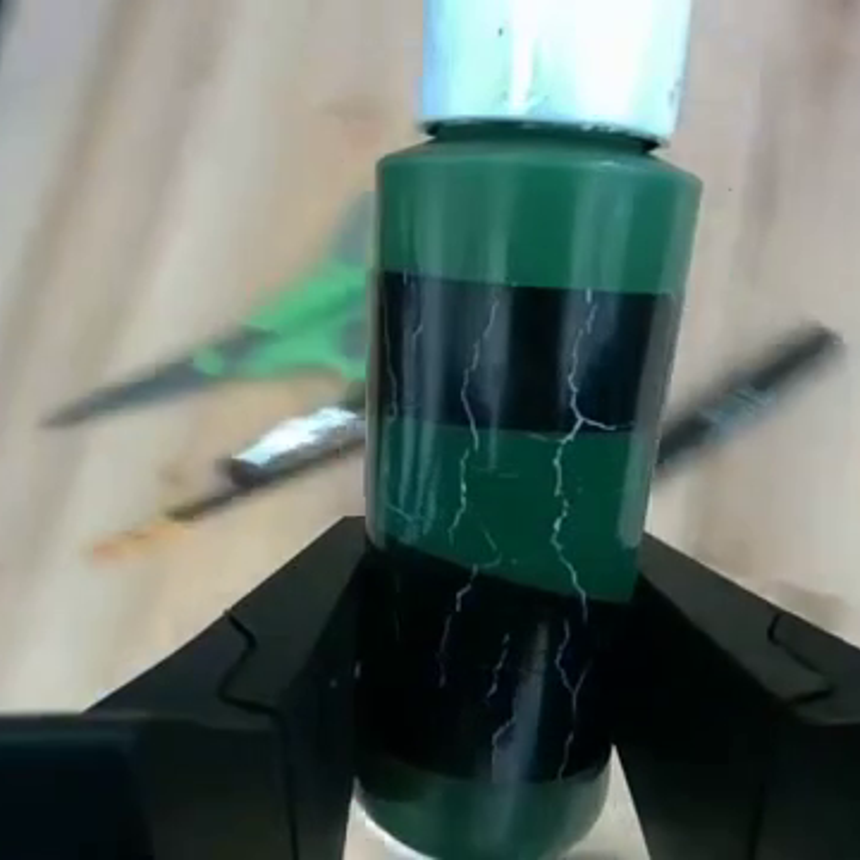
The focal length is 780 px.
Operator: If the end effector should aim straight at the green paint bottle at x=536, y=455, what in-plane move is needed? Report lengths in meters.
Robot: 0.001 metres to the right; 0.027 metres up
